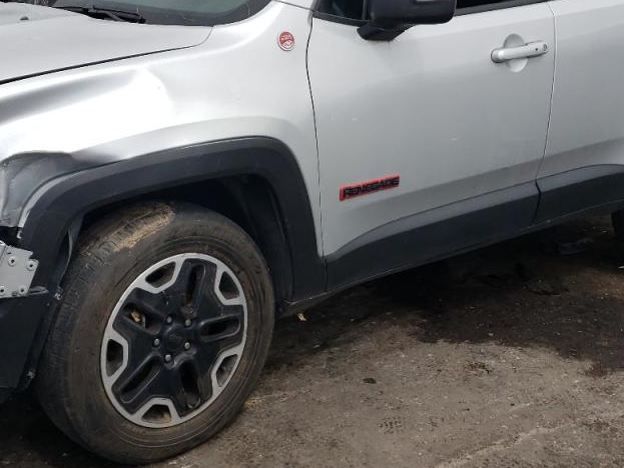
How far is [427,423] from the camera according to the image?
3659 millimetres

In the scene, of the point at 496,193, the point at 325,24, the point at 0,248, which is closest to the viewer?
the point at 0,248

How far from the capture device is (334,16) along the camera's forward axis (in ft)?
11.4

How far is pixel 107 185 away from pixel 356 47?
1.07 meters

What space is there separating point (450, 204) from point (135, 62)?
1437mm

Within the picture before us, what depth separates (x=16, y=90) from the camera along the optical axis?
9.22ft

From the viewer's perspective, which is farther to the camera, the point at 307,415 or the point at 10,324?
the point at 307,415

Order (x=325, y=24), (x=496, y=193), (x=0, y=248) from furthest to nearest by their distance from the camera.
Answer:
(x=496, y=193) → (x=325, y=24) → (x=0, y=248)

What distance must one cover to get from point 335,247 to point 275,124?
55cm

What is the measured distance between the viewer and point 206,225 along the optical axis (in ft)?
10.4

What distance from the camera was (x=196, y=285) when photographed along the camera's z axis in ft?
10.7

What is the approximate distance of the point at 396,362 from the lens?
4.15 m

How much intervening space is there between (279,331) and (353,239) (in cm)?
98

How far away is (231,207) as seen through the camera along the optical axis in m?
3.47

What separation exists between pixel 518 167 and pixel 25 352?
2.12 meters

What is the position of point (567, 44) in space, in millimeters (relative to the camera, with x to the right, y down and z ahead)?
(1033, -768, 4153)

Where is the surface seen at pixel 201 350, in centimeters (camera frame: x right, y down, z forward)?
(-35, 37, 331)

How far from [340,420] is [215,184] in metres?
0.96

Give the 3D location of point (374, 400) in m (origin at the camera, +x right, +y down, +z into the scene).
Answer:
(0.23, 0.61, 3.83)

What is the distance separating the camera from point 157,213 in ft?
10.2

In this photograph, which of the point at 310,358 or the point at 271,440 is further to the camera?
the point at 310,358

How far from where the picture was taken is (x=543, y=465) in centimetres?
340

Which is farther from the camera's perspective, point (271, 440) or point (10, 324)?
point (271, 440)
